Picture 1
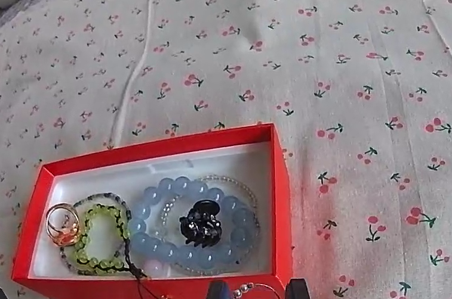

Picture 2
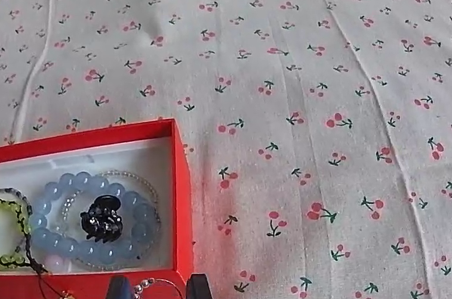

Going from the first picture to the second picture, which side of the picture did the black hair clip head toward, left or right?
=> Left
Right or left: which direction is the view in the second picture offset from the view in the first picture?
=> Right
